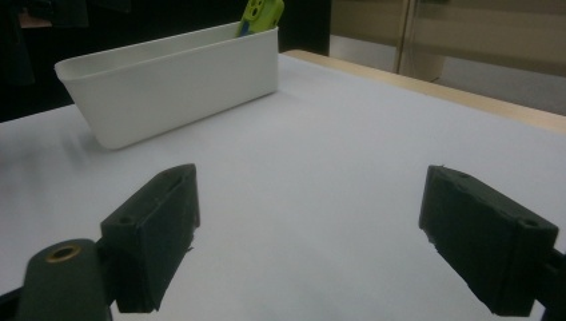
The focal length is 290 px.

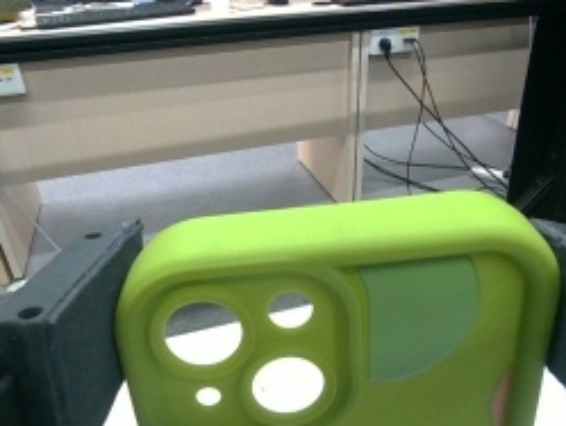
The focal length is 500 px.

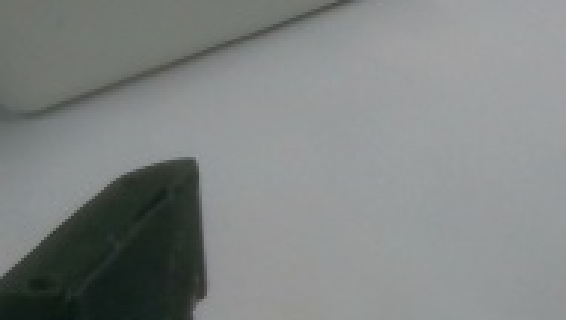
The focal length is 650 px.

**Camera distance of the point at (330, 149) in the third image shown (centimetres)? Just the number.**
31.0

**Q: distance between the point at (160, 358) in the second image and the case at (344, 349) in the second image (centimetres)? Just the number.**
3.2

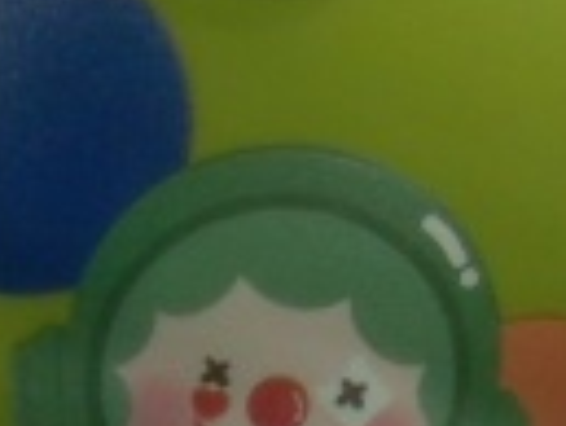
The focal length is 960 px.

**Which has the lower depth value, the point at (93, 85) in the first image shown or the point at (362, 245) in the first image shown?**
point at (362, 245) in the first image shown

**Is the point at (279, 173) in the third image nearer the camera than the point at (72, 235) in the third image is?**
No

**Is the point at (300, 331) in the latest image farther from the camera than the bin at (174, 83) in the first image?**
No

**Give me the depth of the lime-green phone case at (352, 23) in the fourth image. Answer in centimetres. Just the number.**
8.4

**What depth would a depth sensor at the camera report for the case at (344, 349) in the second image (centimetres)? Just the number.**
8.5

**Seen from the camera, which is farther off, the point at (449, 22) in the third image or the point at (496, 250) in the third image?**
point at (449, 22) in the third image

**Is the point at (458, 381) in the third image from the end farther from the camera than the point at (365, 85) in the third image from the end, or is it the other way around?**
point at (365, 85) in the third image from the end

